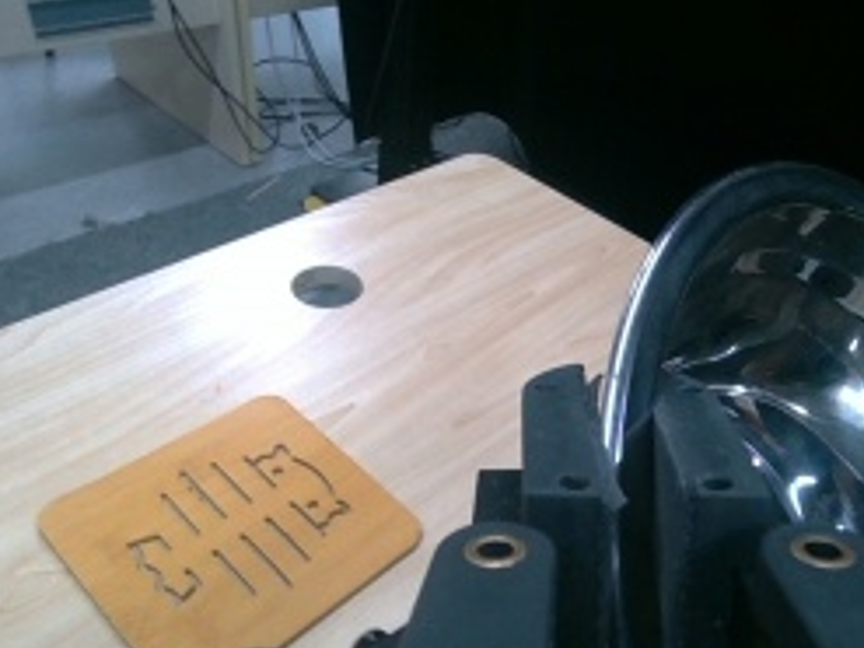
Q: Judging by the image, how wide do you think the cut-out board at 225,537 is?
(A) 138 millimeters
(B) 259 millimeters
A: A
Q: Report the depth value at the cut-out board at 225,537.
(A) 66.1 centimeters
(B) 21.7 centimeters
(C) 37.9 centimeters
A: C
